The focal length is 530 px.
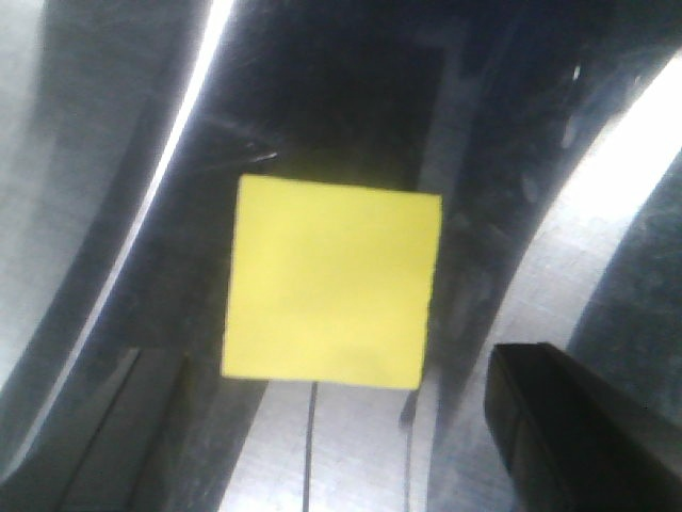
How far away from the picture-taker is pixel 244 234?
0.504 ft

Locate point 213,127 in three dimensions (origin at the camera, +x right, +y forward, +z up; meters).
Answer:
(-0.051, 0.210, 0.044)

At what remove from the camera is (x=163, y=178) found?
0.687 ft

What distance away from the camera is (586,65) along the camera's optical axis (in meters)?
0.221

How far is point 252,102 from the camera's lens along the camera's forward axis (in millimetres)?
211

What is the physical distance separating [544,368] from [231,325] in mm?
91

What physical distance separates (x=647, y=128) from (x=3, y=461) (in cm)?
29.5

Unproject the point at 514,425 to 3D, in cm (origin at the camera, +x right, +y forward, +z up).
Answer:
(2.9, 8.9, -3.1)

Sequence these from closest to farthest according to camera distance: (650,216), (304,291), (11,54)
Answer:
(304,291), (11,54), (650,216)

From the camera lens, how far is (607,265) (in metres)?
0.225

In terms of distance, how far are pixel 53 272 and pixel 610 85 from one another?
0.783 feet

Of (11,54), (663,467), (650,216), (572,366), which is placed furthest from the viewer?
(650,216)

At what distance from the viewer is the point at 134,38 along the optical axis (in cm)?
20.7

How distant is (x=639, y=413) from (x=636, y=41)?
198mm

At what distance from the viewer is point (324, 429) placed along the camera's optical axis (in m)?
0.222

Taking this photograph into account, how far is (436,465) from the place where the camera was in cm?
22.6

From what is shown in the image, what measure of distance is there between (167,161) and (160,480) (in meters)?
0.150

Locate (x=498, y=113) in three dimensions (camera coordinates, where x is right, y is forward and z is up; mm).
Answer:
(64, 218, 51)

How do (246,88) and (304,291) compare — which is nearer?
(304,291)

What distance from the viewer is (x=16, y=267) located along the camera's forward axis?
0.679 feet

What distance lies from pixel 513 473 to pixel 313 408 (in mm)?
140

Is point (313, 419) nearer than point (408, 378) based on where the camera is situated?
No
